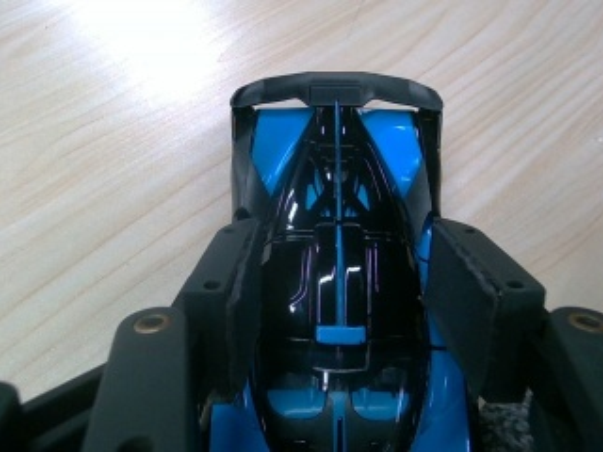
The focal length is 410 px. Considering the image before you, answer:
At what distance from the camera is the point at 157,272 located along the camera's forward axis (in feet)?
0.46

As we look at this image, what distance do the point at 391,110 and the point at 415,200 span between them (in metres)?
0.04

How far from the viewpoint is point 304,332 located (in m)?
0.09

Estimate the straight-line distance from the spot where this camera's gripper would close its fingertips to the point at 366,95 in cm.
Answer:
4.9

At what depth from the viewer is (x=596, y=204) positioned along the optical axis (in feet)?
0.49

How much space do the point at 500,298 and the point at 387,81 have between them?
85 millimetres

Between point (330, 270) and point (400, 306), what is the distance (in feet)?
0.06

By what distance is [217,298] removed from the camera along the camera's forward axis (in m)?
0.07

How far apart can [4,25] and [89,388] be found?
0.720ft

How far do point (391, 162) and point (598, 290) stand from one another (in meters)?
0.09

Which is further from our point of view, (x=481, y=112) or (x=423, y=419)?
(x=481, y=112)

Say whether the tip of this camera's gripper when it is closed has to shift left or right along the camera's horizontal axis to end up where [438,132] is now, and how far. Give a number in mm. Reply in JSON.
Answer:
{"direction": "right", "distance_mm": 29}

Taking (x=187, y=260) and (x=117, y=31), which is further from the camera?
(x=117, y=31)

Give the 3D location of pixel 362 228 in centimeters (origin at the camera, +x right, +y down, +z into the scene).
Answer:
(1.4, 0.1, 9.6)

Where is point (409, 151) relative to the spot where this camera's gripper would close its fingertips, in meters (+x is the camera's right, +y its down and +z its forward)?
(0.019, -0.028, 0.001)

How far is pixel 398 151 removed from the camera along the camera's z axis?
0.11m

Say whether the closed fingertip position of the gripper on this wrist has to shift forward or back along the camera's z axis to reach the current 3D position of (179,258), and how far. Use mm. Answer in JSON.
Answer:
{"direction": "forward", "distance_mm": 28}

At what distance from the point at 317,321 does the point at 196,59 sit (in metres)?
0.15

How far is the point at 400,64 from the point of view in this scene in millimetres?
189

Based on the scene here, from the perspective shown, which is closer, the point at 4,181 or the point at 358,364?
the point at 358,364

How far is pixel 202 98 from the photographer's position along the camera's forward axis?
0.18 metres

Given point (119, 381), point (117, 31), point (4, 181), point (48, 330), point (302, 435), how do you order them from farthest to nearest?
point (117, 31)
point (4, 181)
point (48, 330)
point (302, 435)
point (119, 381)

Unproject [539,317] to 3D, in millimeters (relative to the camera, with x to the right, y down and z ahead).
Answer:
(39, 15, 66)

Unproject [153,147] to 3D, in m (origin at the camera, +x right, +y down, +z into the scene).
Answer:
(-0.059, -0.031, 0.165)

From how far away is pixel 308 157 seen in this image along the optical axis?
0.11 m

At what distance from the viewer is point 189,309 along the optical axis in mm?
69

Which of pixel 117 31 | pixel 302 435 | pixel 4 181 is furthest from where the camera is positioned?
pixel 117 31
